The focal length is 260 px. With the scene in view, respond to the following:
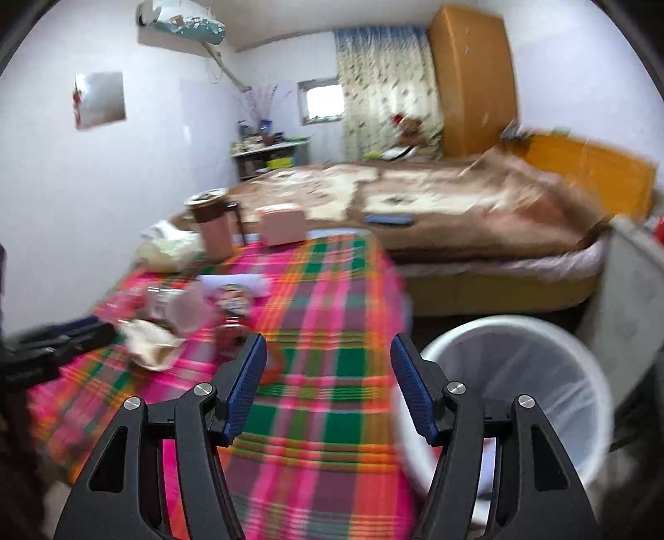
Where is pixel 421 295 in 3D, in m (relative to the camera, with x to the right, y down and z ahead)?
(0.253, 0.048, 0.641)

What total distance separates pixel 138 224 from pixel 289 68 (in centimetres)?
219.3

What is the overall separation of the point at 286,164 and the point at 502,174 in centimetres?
188.5

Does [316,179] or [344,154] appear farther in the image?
[344,154]

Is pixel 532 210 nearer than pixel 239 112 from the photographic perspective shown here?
Yes

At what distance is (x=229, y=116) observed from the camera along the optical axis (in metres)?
2.114

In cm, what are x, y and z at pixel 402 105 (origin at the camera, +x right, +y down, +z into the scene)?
(78.6, -173.0, 207.8)

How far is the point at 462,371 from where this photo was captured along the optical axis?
28.1 centimetres

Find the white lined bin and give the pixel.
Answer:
[539, 367]

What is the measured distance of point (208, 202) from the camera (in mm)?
425

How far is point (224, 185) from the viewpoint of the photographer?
219.8 cm

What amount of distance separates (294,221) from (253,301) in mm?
203

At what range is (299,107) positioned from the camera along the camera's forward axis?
2.294 metres

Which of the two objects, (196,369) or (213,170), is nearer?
(196,369)

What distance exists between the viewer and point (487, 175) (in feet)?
3.724

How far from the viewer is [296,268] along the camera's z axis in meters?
0.426

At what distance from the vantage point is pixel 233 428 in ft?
0.223

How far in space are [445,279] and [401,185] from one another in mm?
701
